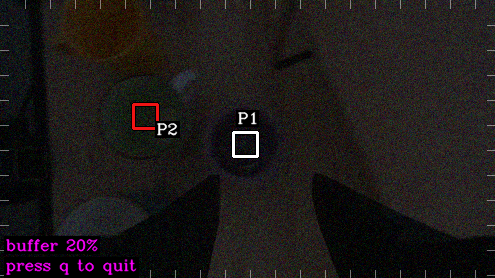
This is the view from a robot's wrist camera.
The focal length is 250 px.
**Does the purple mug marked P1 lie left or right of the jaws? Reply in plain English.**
left

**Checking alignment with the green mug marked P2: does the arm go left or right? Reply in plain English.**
I'm going with left.

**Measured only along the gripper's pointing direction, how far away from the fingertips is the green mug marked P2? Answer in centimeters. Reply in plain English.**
Close to 21.2 centimetres.

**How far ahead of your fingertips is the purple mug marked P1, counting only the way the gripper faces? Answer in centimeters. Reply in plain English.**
Still 17.0 centimetres.

